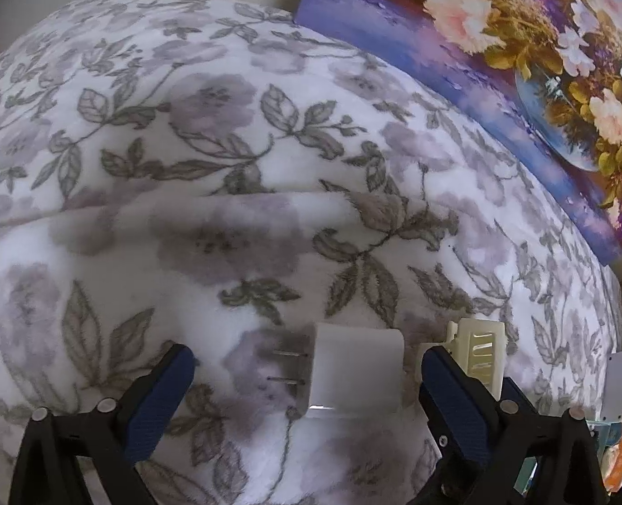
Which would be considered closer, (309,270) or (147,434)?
(147,434)

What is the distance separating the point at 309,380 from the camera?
10.3 cm

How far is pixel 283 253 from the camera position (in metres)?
0.140

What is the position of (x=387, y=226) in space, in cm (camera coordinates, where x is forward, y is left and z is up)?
(15.5, -4.4, 1.5)

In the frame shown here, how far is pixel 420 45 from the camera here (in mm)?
204

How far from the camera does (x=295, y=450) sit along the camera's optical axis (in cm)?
11.0

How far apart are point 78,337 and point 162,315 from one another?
0.166 ft

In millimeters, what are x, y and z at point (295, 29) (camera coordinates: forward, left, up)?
(218, 15, 230)

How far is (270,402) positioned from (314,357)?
37mm

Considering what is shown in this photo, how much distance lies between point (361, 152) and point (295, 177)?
0.170 feet

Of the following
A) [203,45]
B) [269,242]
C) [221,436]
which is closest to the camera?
[221,436]

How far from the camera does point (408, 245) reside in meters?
0.160

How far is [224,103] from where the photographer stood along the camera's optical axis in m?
0.163

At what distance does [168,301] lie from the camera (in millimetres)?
118

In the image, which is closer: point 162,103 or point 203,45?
point 162,103

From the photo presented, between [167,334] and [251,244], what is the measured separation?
0.061 m

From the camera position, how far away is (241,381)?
11.6cm

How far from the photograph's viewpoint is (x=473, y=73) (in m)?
0.203

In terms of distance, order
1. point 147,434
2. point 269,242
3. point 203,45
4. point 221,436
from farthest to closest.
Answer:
point 203,45, point 269,242, point 221,436, point 147,434

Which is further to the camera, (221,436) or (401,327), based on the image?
(401,327)

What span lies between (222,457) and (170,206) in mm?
123

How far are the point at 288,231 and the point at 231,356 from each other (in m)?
0.068

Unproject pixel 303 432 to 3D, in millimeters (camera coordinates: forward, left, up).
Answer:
(114, 3, -87)
